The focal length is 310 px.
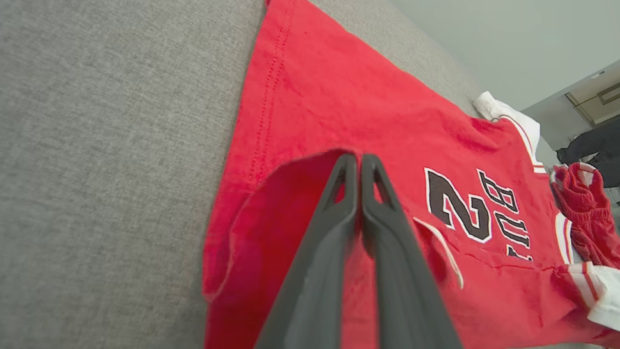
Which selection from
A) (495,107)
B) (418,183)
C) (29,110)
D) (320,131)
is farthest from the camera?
(495,107)

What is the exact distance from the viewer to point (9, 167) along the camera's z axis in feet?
0.35

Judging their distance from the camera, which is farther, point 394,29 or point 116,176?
point 394,29

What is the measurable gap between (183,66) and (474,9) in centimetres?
67.7

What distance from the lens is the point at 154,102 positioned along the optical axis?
0.450ft

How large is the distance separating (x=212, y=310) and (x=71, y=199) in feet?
0.21

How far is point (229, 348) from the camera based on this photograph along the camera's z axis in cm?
12.3

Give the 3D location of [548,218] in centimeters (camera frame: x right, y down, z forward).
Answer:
(25.2, 4.8, 30.4)

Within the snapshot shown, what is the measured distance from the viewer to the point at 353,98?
20.5 centimetres

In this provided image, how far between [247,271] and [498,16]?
74.3 centimetres

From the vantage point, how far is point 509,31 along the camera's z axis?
24.57 inches

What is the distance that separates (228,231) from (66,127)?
69mm

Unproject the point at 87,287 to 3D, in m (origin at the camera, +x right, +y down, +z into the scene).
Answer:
(-0.073, 0.037, 0.112)

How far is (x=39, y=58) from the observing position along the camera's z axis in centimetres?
11.9

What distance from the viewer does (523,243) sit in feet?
0.87

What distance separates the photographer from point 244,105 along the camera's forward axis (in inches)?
6.20

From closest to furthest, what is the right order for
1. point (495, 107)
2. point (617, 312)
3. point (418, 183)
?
point (418, 183)
point (617, 312)
point (495, 107)

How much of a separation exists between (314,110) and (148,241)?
0.345 ft

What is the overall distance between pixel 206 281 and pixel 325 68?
0.14 metres

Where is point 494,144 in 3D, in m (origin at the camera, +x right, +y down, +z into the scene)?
(0.179, -0.029, 0.282)

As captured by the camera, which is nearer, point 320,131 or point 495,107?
point 320,131

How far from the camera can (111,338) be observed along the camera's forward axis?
0.370 ft

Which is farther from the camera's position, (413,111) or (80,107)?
(413,111)
